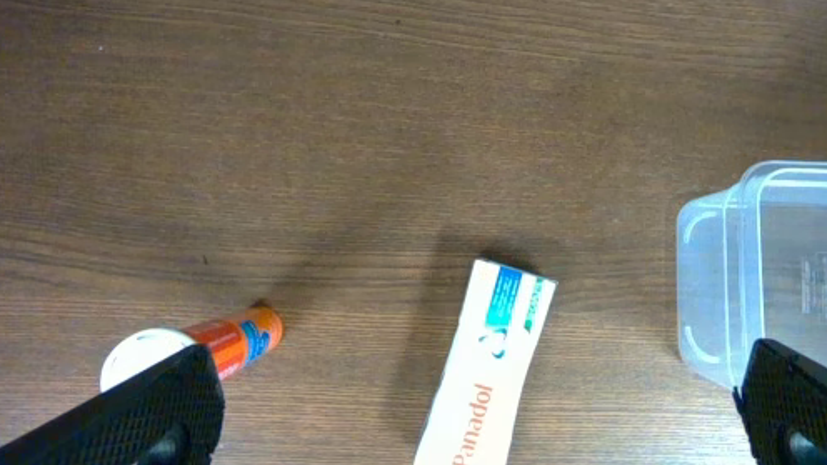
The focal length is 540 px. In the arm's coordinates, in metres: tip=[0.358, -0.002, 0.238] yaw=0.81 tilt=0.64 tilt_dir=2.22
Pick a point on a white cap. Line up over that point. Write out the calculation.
White cap: at (154, 344)
Going straight down, the gripper lands at: (439, 302)
Error right in the picture: about -0.106 m
Error up in the picture: about -0.008 m
Picture right, in the arm's axes = (cos(yaw), sin(yaw)) = (cos(0.81), sin(0.81)) = (0.689, 0.724)
Picture up, in the arm's axes = (-sin(yaw), cos(yaw)) = (-0.724, 0.689)
Move = error right * picture right + error up * picture up = -0.106 * (0.689, 0.724) + (-0.008) * (-0.724, 0.689) = (-0.067, -0.082) m
Goal = tip + move = (0.358, -0.002) + (-0.067, -0.082) = (0.291, -0.084) m
Length of the move = sqrt((-0.067)^2 + (-0.082)^2) = 0.106 m
Already lined up (within 0.02 m)? 0.106 >= 0.02, so no
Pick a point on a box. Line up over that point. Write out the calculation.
Box: at (464, 444)
Going straight down, the gripper lands at: (439, 302)
Error right in the picture: about 0.014 m
Error up in the picture: about -0.076 m
Picture right, in the arm's axes = (cos(yaw), sin(yaw)) = (cos(0.81), sin(0.81)) = (0.689, 0.724)
Picture up, in the arm's axes = (-sin(yaw), cos(yaw)) = (-0.724, 0.689)
Move = error right * picture right + error up * picture up = 0.014 * (0.689, 0.724) + (-0.076) * (-0.724, 0.689) = (0.065, -0.042) m
Goal = tip + move = (0.358, -0.002) + (0.065, -0.042) = (0.423, -0.044) m
Length of the move = sqrt(0.065^2 + (-0.042)^2) = 0.077 m
Already lined up (within 0.02 m)? 0.077 >= 0.02, so no
